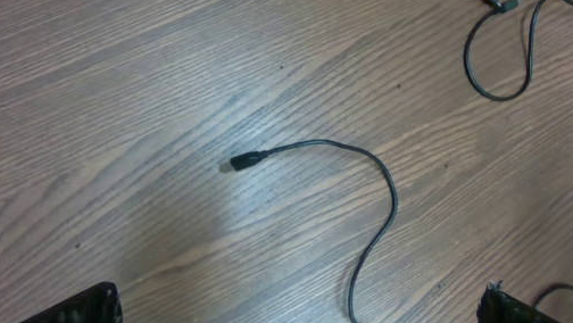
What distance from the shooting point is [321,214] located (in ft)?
1.298

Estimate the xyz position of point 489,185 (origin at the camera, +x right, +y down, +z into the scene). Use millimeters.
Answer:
(246, 30, 432)

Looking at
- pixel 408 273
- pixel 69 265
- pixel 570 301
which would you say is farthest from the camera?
pixel 570 301

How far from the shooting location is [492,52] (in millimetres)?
447

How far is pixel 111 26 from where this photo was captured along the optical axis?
1.233 ft

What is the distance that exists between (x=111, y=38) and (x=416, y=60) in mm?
328

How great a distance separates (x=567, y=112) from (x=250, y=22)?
1.363 ft

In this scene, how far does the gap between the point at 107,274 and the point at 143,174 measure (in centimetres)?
10.1

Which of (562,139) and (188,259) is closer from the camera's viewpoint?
(188,259)

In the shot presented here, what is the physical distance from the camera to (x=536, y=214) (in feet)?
1.444

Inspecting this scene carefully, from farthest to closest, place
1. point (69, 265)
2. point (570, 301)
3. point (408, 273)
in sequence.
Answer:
1. point (570, 301)
2. point (408, 273)
3. point (69, 265)

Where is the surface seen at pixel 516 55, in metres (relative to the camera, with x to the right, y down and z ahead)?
(0.290, -0.134, 0.453)

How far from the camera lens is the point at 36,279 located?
0.347 meters

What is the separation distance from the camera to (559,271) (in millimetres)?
440

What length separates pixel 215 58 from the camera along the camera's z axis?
39.0 centimetres

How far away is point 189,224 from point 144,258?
53 mm

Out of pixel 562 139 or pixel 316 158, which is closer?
pixel 316 158

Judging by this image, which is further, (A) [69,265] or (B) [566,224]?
(B) [566,224]

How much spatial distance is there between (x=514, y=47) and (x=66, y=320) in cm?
53.3

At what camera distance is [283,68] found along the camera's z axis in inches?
15.80

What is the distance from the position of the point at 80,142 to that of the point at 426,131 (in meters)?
0.366

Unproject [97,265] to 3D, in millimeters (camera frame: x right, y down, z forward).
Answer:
(-180, 99, 356)

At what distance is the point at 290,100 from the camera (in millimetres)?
400
